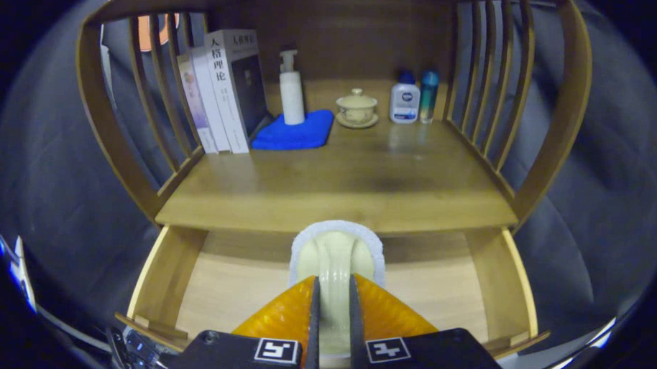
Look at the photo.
- the open drawer seen at column 230, row 283 depth: 32.1 centimeters
- depth at the cream brush: 13.6 centimeters
